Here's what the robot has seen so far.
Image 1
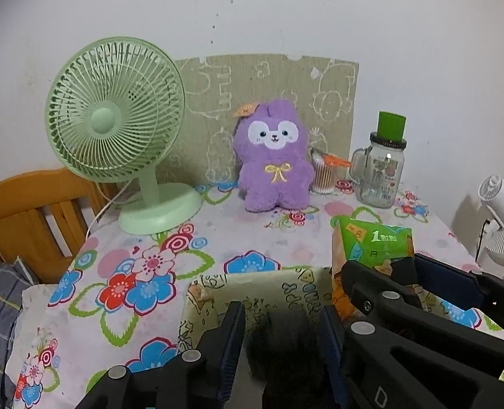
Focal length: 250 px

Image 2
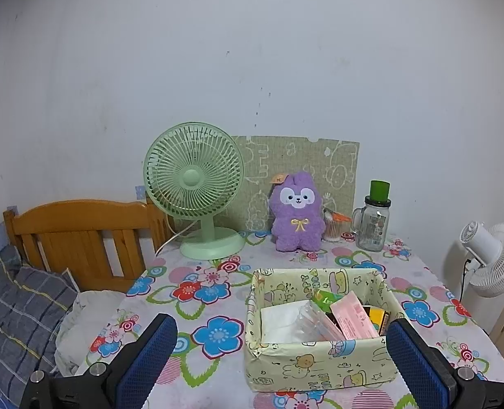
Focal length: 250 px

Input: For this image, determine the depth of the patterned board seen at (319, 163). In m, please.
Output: 0.708 m
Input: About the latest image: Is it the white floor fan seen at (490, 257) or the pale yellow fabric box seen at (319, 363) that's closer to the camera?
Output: The pale yellow fabric box
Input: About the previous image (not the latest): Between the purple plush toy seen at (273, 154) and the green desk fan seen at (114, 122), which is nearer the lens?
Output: The green desk fan
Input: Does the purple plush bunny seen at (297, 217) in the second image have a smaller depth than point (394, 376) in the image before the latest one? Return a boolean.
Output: False
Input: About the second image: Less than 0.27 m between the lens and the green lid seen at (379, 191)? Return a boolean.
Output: False
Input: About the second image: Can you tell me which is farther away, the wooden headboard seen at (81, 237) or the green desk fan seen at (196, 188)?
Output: The wooden headboard
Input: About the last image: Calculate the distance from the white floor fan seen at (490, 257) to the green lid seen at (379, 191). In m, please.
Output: 0.501 m
